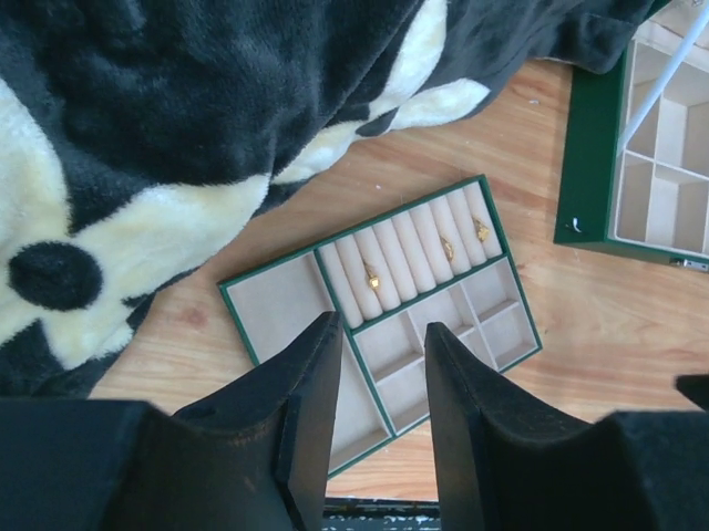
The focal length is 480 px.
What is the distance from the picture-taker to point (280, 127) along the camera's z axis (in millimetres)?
186

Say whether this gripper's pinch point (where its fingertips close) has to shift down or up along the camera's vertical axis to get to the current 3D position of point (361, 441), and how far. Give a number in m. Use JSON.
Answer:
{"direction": "down", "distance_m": 0.111}

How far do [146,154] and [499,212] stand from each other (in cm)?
31.0

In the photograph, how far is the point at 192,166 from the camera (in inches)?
6.52

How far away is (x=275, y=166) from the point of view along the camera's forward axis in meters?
0.205

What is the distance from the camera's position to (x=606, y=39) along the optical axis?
1.185 feet

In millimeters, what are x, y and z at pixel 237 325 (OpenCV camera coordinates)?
(-78, 41, 326)

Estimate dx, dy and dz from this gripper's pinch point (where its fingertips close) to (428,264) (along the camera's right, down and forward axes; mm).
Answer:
(47, -20, 211)

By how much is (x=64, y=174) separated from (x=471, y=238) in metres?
0.285

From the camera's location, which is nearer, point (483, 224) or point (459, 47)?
point (459, 47)

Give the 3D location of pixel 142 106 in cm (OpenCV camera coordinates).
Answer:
(-6.5, -4.9, 15.2)

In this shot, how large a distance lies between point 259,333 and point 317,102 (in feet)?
0.621

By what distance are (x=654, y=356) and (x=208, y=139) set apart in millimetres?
486

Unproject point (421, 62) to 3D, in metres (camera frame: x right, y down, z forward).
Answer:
(0.033, -0.100, 0.233)

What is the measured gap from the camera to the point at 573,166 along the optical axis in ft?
1.348

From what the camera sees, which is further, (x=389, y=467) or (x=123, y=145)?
(x=389, y=467)

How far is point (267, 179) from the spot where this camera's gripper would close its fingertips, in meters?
0.082

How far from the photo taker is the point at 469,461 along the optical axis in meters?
0.070

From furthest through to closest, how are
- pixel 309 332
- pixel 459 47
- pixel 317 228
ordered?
pixel 317 228 > pixel 459 47 > pixel 309 332

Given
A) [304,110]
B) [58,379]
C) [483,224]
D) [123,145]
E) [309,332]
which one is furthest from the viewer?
[483,224]

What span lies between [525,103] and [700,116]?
0.668 feet

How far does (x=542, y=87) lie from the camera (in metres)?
0.415

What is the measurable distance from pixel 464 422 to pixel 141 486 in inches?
1.96

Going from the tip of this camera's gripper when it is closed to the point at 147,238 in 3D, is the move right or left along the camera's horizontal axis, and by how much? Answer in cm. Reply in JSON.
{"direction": "left", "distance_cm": 8.0}

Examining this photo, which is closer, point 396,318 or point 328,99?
point 328,99

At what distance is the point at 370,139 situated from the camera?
0.364 metres

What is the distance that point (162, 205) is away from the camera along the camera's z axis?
16.6 centimetres
